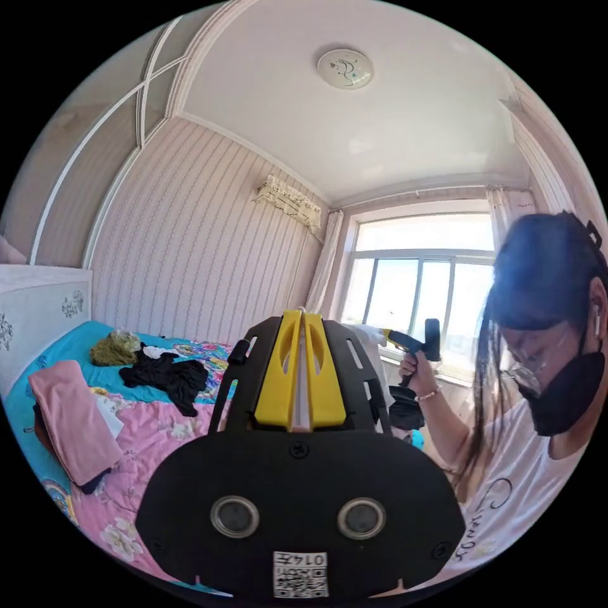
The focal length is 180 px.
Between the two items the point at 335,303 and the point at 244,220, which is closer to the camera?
the point at 244,220

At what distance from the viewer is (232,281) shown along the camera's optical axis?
233.0 centimetres

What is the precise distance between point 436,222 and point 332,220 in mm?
1820

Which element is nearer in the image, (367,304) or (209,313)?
(209,313)

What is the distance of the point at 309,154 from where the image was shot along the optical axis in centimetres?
209.6

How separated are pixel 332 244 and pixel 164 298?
268.6 cm

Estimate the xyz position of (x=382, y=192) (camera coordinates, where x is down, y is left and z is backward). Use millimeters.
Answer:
(-2016, -1314, -2508)

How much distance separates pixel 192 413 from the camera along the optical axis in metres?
0.81

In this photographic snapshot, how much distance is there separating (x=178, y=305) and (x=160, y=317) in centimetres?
27.9

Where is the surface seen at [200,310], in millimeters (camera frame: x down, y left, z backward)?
(2, 1388, -2104)

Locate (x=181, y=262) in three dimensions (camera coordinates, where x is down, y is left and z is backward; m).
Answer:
(-0.593, 1.545, -1.848)

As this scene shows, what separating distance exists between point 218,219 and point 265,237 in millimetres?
739

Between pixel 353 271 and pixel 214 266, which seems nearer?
pixel 214 266

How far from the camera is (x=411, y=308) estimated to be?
2188mm

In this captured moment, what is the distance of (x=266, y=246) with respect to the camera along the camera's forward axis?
2.56m

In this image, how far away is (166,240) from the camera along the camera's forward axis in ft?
5.48

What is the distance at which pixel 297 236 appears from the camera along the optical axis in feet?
9.41

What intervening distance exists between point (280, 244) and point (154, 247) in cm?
182.2

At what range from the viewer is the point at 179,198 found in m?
1.64

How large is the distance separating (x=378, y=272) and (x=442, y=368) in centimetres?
171.3

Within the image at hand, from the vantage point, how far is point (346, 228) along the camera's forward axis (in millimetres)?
2982
